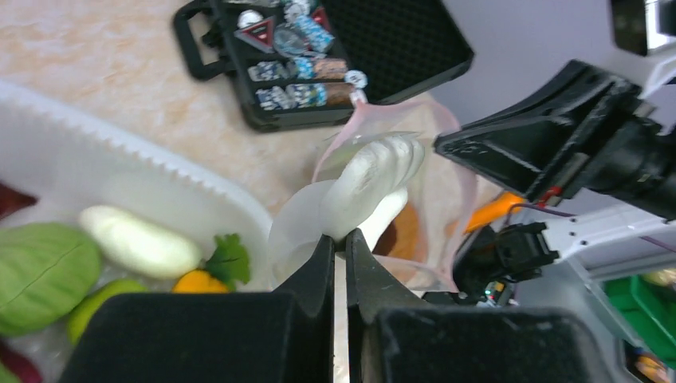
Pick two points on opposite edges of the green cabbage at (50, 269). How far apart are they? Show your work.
Actual span: about 8.6 cm
Endpoints: (50, 223), (50, 323)
Apparent span = 323 - 223 = 100 px
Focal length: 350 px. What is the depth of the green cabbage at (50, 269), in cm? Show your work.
Distance from the camera = focal length * actual span / apparent span = 350 * 8.6 / 100 = 30.1 cm
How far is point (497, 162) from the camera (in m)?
0.266
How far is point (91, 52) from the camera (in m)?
0.469
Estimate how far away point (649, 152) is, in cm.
24.3
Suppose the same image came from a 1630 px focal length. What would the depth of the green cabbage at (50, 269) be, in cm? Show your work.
Distance from the camera = focal length * actual span / apparent span = 1630 * 8.6 / 100 = 140.2 cm
